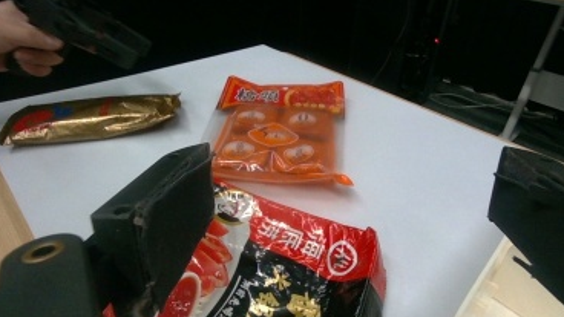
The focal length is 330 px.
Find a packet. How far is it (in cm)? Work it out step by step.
Position in the image: (276, 141)
Edges: (222, 128), (334, 133)
Apparent size = √((334 - 222)² + (133 - 128)²) = 112 px
Real size ≈ 14.5 cm
Depth = focal length · real size / apparent size = 330 · 14.5 / 112 = 42.7 cm
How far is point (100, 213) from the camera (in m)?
0.062
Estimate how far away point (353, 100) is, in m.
0.548
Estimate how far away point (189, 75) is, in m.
0.577
